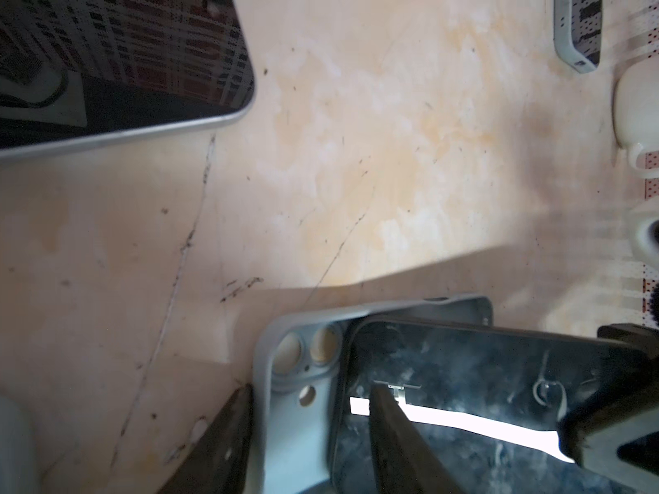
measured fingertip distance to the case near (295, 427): 0.015 m
